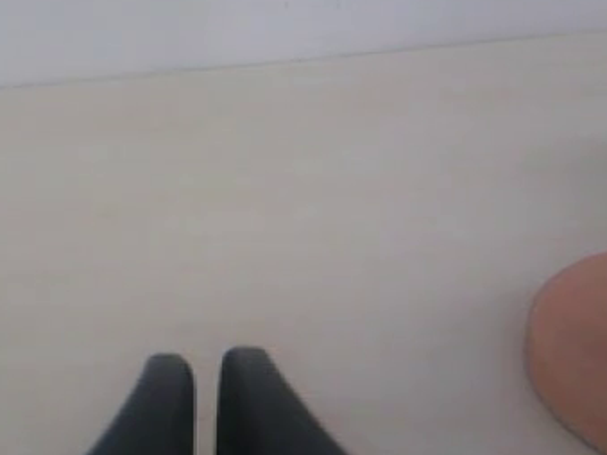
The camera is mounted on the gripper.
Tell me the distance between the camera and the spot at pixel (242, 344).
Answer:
39.8 cm or so.
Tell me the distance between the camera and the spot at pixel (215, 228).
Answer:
47.8 cm or so.
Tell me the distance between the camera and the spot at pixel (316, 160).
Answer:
53.9 cm or so.
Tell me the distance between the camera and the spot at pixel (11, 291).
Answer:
43.8 cm or so.
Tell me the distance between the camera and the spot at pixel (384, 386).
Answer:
37.4 cm or so.
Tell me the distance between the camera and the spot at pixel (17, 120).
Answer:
60.5 cm or so.
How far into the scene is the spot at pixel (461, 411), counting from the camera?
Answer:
Approximately 36.2 cm.
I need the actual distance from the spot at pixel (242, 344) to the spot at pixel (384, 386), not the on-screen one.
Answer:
Close to 6.6 cm.
